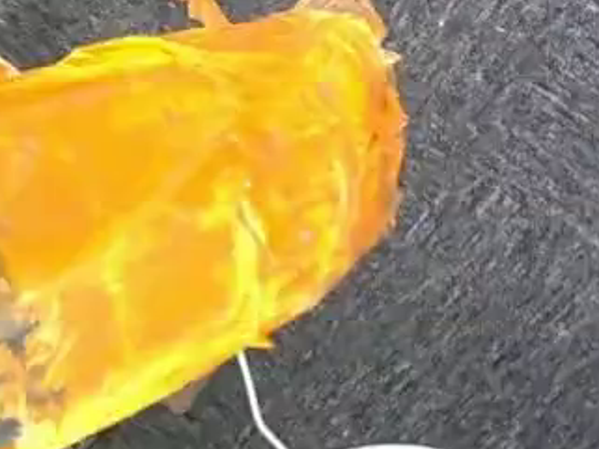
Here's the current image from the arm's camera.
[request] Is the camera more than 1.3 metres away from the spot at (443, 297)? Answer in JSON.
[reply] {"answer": false}
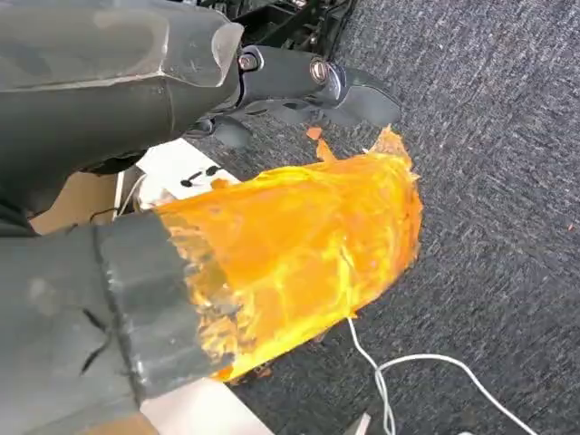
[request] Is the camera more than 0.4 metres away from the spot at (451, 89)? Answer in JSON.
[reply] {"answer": true}
